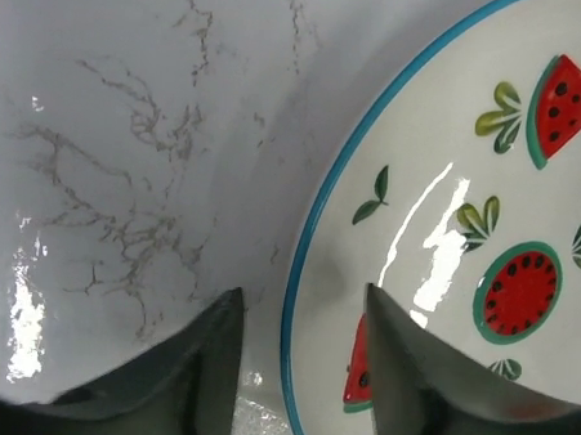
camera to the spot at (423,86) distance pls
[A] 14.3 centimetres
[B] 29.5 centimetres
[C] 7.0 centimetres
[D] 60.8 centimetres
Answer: [A] 14.3 centimetres
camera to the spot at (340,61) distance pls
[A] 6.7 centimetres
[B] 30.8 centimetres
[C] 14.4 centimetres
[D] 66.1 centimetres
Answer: [C] 14.4 centimetres
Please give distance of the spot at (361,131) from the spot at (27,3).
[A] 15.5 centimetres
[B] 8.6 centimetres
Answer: [B] 8.6 centimetres
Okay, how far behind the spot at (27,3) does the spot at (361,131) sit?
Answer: 2.5 centimetres
